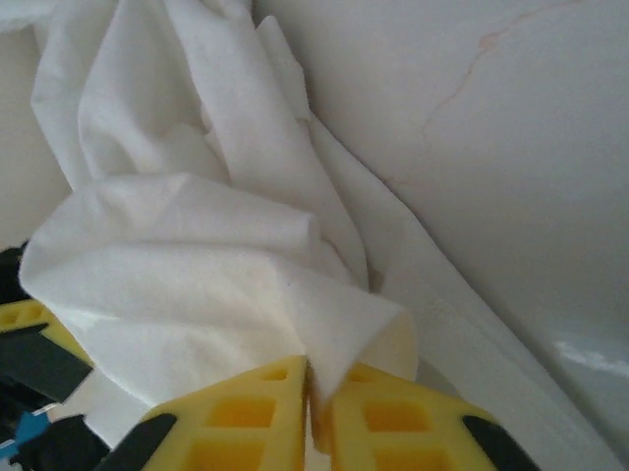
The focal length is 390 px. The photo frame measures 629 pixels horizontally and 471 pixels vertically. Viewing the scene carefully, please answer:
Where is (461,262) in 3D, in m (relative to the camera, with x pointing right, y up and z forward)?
(0.044, -0.008, 0.115)

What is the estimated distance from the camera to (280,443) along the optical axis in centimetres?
5.7

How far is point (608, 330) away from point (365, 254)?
70 millimetres

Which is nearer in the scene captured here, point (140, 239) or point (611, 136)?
point (611, 136)

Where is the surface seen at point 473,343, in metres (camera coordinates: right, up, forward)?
(0.049, -0.033, 0.118)

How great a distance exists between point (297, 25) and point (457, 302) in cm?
11.3

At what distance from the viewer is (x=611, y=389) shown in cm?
9.2

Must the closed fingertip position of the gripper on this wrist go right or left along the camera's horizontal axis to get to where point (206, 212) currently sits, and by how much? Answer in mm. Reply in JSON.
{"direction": "left", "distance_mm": 32}

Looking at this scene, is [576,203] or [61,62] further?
[61,62]

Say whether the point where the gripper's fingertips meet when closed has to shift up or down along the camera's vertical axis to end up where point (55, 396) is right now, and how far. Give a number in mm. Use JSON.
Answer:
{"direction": "down", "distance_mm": 52}

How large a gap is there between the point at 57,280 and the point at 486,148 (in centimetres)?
13.9

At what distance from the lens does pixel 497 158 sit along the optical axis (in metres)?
0.10

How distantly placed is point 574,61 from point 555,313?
0.195 feet

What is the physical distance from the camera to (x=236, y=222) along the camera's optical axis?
0.359 ft

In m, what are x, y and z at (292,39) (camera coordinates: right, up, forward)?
(-0.008, 0.075, 0.146)

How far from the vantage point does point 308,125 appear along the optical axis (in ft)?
0.47

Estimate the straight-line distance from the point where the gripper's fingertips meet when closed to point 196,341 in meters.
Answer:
0.04

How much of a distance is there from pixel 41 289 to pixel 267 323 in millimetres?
87

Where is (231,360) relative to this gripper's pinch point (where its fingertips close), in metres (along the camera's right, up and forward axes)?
(-0.023, 0.000, 0.009)

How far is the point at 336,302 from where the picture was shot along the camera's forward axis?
8.5cm

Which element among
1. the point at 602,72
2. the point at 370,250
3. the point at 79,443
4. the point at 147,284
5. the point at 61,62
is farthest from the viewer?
the point at 79,443

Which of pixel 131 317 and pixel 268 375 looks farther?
pixel 131 317

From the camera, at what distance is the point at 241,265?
0.324 ft

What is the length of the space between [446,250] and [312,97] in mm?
76

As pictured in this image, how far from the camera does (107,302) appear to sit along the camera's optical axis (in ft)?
0.39

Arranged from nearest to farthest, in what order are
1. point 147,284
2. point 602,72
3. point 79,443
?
point 602,72 < point 147,284 < point 79,443

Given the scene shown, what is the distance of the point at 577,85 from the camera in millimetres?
83
